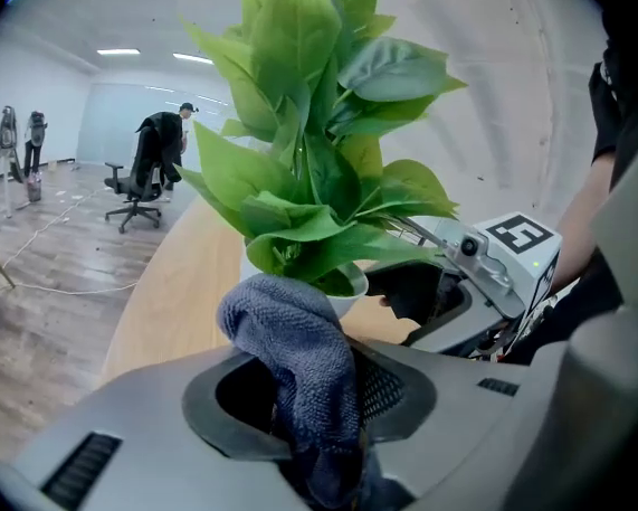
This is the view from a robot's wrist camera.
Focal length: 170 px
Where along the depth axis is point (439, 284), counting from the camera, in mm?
~158 mm
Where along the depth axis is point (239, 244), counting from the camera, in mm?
~328 mm
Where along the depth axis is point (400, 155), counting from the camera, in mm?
~4785 mm
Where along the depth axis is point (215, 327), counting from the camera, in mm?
~152 mm
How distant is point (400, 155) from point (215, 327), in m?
~6.333 m
